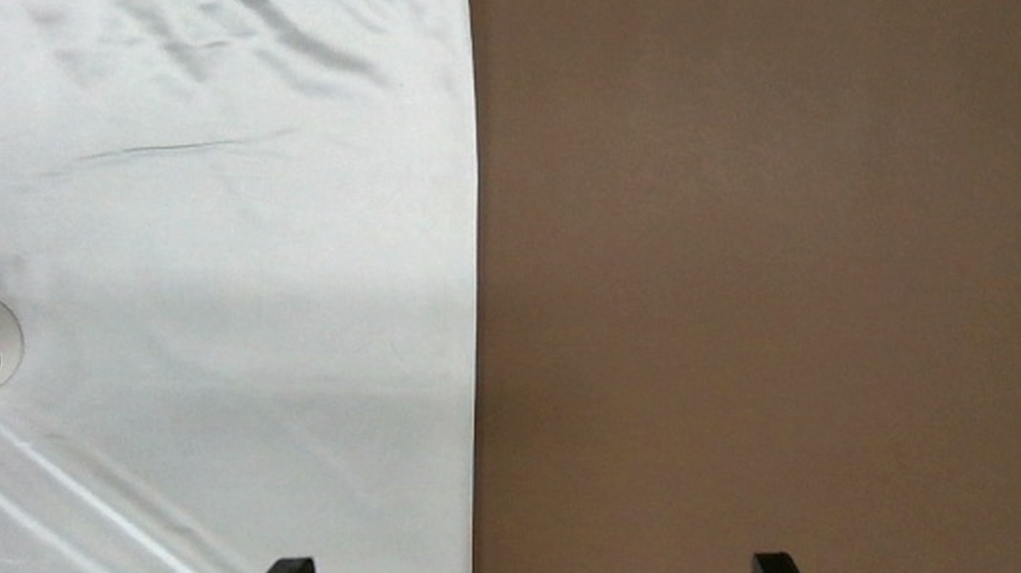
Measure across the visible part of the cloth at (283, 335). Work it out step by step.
Real size ≈ 37.5 cm
Endpoints: (25, 335), (473, 335)
Size in the image = 473 − 25 = 448 px
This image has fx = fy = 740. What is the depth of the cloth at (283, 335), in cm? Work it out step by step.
Depth = focal length × real size ÷ size in the image = 740 × 37.5 ÷ 448 = 61.9 cm
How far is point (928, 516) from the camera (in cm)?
65.1
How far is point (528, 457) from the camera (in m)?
0.637
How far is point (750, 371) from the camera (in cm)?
63.2
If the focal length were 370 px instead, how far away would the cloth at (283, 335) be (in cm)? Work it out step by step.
Depth = focal length × real size ÷ size in the image = 370 × 37.5 ÷ 448 = 31.0 cm
